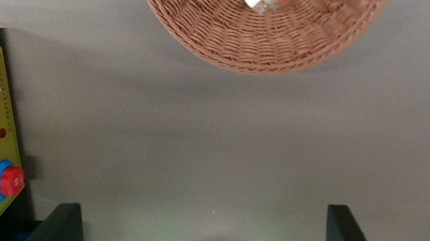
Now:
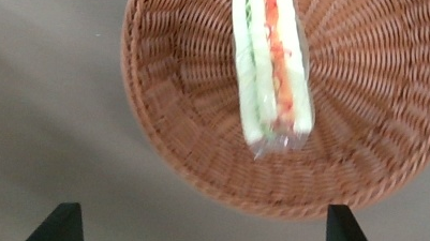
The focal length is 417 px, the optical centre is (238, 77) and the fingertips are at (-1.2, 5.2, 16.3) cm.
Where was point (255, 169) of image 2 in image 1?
[278, 41]
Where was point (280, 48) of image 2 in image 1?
out of view
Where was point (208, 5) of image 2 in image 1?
out of view
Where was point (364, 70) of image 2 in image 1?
out of view
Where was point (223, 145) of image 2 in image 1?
[248, 34]
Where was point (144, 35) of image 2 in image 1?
out of view
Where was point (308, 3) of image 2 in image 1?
out of view
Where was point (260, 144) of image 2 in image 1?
[259, 5]
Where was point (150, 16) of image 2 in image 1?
out of view
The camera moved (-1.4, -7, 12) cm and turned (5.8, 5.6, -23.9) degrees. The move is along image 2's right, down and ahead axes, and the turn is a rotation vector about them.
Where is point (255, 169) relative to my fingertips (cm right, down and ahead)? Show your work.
In image 1: (278, 41)
Lens distortion: small
With the camera's turn undone = (278, 41) rotated by (-5.8, -5.6, 23.9) degrees = (241, 93)
Shift in y = 93 - 169 = -76 px
Pixels from centre = 93 - 77 = 16 px
Depth = (focal length * move down - pixels from centre * move ahead) / shift = (417 * (-7) - 16 * 12) / (-76) = (-2919 - 192) / (-76) = -3111 / (-76) = 40.9 cm
Right of the camera = (x - centre x) * depth / focal length = (255 - 238) * 40.9 / 417 = 1.7 cm
Down from the camera = (y - centre y) * depth / focal length = (169 - 77) * 40.9 / 417 = 9.0 cm
From the fingertips = (right, down, depth) - fingertips = (1.7, 9.0, 40.9) - (-1.2, 5.2, 16.3) = (2.9, 3.8, 24.6) cm
Between the fingers? no
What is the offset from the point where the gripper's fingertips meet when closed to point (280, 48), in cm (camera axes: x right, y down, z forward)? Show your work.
In image 1: out of view, so can't triangulate
Depth by eye ≈ 31.4 cm
Right of the camera = (x - centre x) * depth / focal length = (280 - 238) * 31.4 / 417 = 3.2 cm
Down from the camera = (y - centre y) * depth / focal length = (48 - 77) * 31.4 / 417 = -2.2 cm
From the fingertips = (right, down, depth) - fingertips = (3.2, -2.2, 31.4) - (-1.2, 5.2, 16.3) = (4.4, -7.4, 15.1) cm
Between the fingers? no
